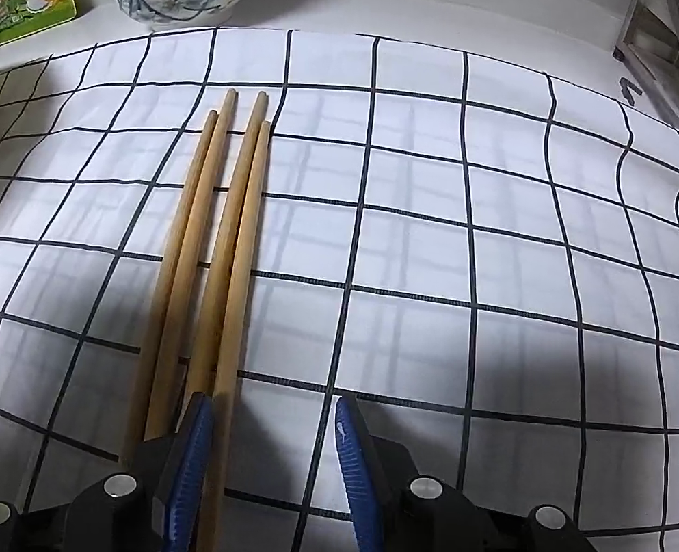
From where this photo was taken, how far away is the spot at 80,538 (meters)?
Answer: The range from the camera to the spot at 80,538 is 0.05 m.
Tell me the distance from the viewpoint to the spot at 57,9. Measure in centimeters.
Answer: The camera is separated from the spot at 57,9 by 30 cm.
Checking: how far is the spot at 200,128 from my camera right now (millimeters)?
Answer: In this image, the depth of the spot at 200,128 is roughly 197 mm.
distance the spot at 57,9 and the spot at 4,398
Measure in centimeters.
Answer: The distance separating the spot at 57,9 and the spot at 4,398 is roughly 40 cm.
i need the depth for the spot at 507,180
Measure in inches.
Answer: Looking through the camera, the spot at 507,180 is about 7 in away.
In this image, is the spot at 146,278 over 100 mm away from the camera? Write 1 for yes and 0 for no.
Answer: 1
